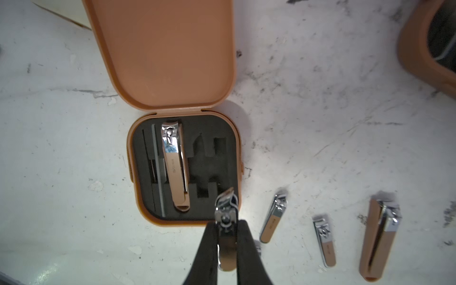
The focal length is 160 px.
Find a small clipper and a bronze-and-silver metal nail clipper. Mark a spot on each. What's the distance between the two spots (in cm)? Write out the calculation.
Small clipper: pixel (385, 217), depth ≈ 15.1 cm
Bronze-and-silver metal nail clipper: pixel (279, 204), depth ≈ 16.1 cm
Difference in the image plane ≈ 9.8 cm
Depth difference = 16.1 - 15.1 = 1.0 cm
Total distance = √(difference in the image plane² + depth difference²) = √(9.8² + 1.0²) = 9.9 cm
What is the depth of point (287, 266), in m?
0.18
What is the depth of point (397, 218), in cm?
15.0
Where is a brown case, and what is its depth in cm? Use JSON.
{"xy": [165, 42], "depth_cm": 12.8}
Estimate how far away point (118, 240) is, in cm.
19.2
